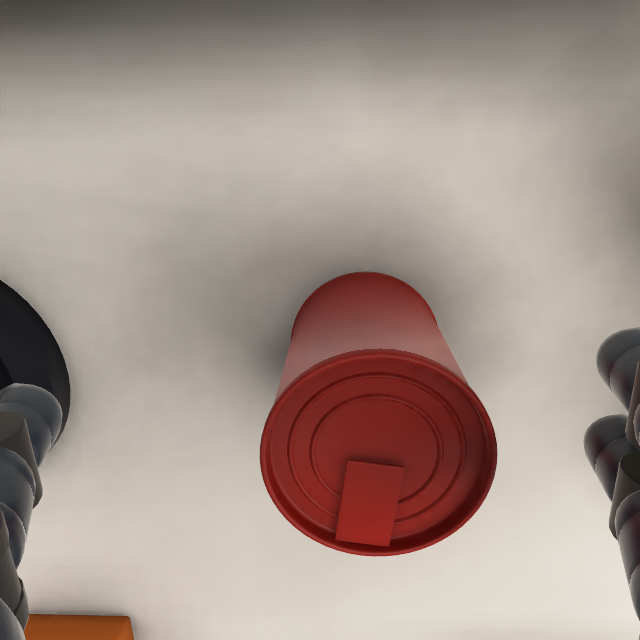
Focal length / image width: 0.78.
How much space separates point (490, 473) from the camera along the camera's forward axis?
118 mm

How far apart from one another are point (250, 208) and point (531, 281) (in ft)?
0.341

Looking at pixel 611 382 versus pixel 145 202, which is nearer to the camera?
pixel 611 382

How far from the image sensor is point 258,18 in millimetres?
158

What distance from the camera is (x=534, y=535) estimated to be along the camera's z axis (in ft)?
0.711

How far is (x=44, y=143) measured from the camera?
17.3 centimetres

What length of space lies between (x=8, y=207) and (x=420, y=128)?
0.485 ft

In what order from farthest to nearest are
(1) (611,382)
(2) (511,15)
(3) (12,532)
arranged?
(2) (511,15) > (1) (611,382) > (3) (12,532)

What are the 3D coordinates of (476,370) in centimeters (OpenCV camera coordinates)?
(6.0, 1.9, 19.3)

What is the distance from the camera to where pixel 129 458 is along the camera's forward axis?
0.213 metres

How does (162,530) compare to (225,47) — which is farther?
(162,530)

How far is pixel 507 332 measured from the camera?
0.617 ft

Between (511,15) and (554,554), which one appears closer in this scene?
(511,15)

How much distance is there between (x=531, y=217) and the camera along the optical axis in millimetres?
174

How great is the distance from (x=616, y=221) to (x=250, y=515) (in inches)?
7.25

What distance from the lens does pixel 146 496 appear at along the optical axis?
219 mm

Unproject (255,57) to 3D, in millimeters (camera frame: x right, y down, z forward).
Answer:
(-21, -84, 162)

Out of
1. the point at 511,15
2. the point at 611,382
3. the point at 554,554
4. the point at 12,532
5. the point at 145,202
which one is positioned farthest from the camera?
the point at 554,554

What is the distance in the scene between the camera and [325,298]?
0.545 feet

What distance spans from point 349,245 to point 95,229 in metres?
0.092

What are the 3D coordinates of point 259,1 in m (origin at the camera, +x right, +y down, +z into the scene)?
(-0.019, -0.099, 0.157)

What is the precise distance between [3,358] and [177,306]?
6.3cm

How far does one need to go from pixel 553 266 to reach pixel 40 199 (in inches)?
7.26
